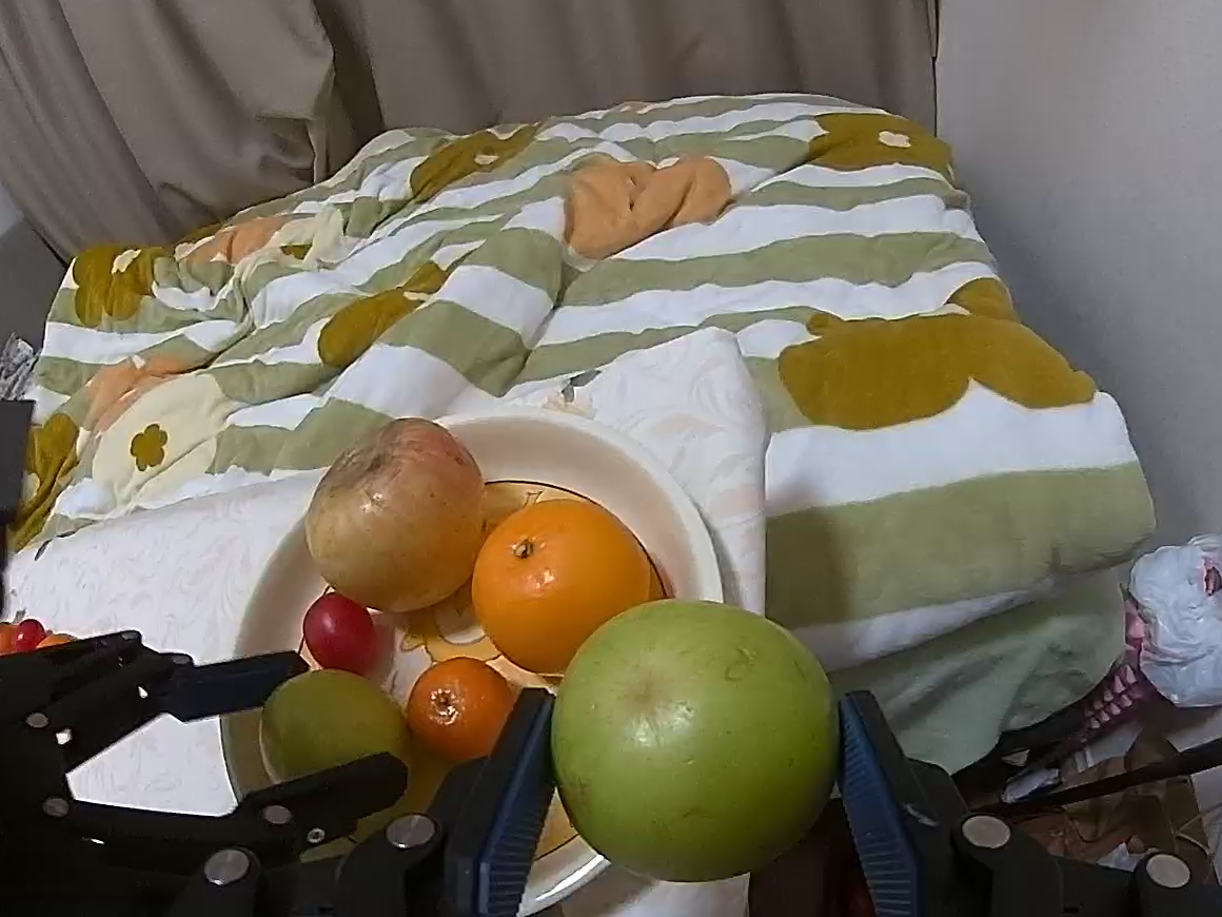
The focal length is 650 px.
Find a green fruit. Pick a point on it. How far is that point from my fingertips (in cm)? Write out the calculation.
Where the fingertips would meet: pixel (698, 722), depth: about 12.9 cm
Green fruit: pixel (693, 720), depth: about 9.5 cm
Ahead = object depth - fingertip depth = 9.5 - 12.9 = -3.4 cm
Right of the fingertips: about -0.1 cm
Down from the fingertips: about -1.0 cm
Total distance = sqrt(ahead^2 + right^2 + down^2) = sqrt((-3.4)^2 + (-0.1)^2 + (-1.0)^2) = 3.5 cm
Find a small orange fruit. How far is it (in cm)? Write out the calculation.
Location: (559, 568)
Edges: (487, 633), (620, 523)
Span in the image = sqrt((620 - 487)^2 + (633 - 523)^2) = 173 px
True span: about 5.5 cm
Depth = focal length * true span / span in the image = 650 * 5.5 / 173 = 20.7 cm
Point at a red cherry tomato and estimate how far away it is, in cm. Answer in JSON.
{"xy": [342, 640], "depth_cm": 21.6}
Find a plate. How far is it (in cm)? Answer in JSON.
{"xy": [530, 454], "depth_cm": 25.9}
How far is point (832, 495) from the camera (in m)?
0.395
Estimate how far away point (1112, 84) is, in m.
0.447
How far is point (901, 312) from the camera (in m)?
0.564
